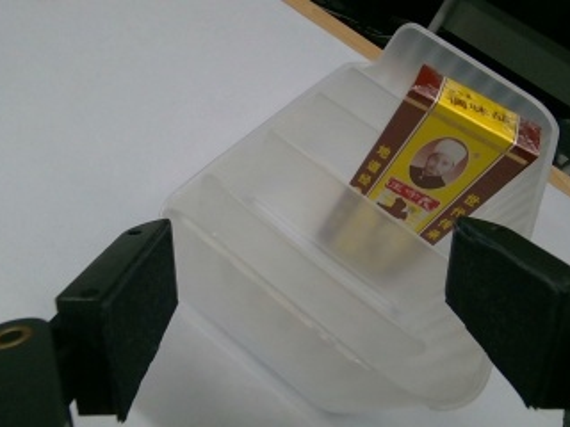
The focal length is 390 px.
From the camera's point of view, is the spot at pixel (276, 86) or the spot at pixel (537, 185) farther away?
The spot at pixel (276, 86).
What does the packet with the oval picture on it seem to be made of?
It seems to be made of thin printed cardboard.
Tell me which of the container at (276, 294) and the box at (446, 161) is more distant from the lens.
The box.
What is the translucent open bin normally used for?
It is normally used for holding and organizing small items.
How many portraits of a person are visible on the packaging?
There is one portrait visible on the packaging.
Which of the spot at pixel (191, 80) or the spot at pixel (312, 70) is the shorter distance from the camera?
The spot at pixel (191, 80).
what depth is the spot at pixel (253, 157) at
22.5 cm.
